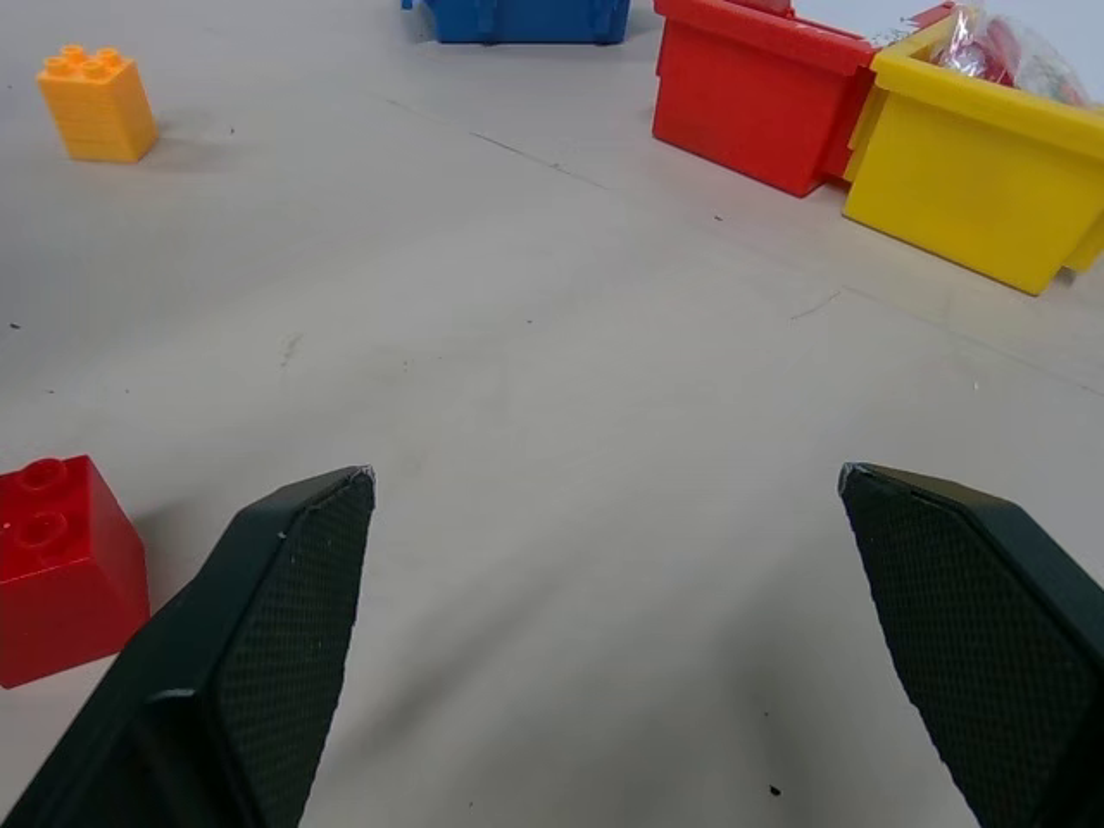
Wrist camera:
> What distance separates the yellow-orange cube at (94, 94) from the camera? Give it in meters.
0.299 m.
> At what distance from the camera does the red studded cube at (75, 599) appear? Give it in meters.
0.141 m.
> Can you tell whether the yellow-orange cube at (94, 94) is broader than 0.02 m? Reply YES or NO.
YES.
